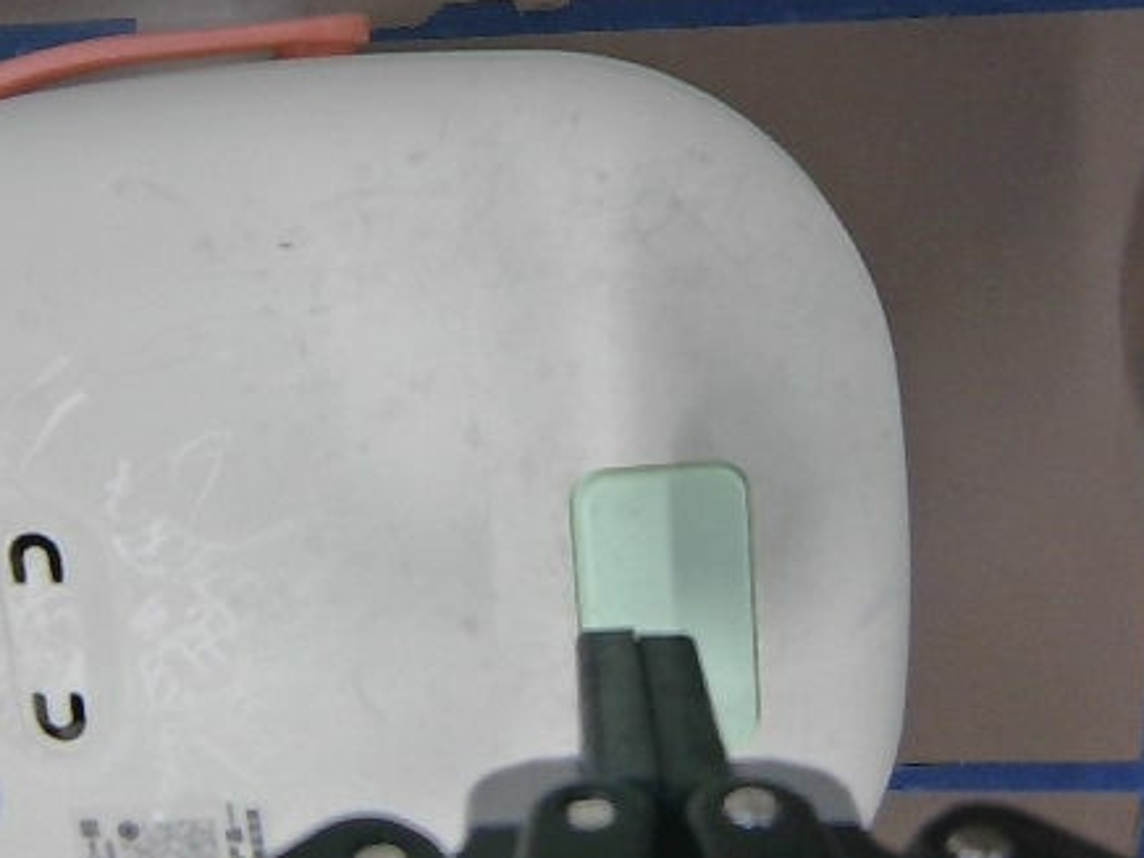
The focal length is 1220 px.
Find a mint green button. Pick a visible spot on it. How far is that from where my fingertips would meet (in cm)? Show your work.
Where the fingertips would meet: pixel (635, 707), depth ≈ 16.0 cm
Mint green button: pixel (659, 531), depth ≈ 17.7 cm
Ahead = object depth − fingertip depth = 17.7 − 16.0 = 1.7 cm
Right of the fingertips ≈ 0.5 cm
Down from the fingertips ≈ -2.0 cm
Distance = √(ahead² + right² + down²) = √(1.7² + 0.5² + (-2.0)²) = 2.7 cm
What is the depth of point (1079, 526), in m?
0.363
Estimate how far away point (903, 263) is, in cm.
35.3
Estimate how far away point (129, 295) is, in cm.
17.7
